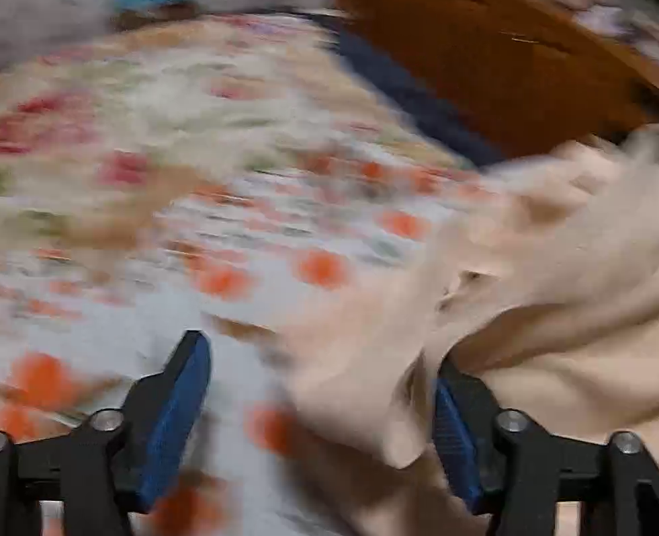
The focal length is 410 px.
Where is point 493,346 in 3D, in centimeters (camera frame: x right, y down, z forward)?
(5.2, 2.5, 12.4)

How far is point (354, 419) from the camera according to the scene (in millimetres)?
107

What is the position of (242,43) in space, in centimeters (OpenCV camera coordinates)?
(-21.5, -55.9, 91.5)

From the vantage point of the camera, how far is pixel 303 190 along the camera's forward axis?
0.562m

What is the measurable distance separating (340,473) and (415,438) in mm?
33

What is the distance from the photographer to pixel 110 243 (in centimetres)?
48.4

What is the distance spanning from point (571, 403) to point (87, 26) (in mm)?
1895

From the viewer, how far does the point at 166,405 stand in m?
0.083

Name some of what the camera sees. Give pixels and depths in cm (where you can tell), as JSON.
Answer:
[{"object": "peach garment", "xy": [608, 298]}, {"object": "wooden dresser", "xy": [506, 42], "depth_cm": 111.5}, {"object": "orange-print bedspread", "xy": [62, 391], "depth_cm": 13.2}]

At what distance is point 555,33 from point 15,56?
1994 mm

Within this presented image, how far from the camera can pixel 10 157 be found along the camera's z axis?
22.37 inches

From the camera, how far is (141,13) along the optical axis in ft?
4.029

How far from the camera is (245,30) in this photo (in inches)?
38.15

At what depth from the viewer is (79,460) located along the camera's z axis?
6.2 cm

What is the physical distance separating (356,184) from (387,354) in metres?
0.441

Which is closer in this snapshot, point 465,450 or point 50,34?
point 465,450

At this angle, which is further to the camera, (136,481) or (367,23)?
(367,23)

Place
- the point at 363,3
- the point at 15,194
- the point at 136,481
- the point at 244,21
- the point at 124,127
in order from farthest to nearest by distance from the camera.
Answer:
1. the point at 363,3
2. the point at 244,21
3. the point at 124,127
4. the point at 15,194
5. the point at 136,481
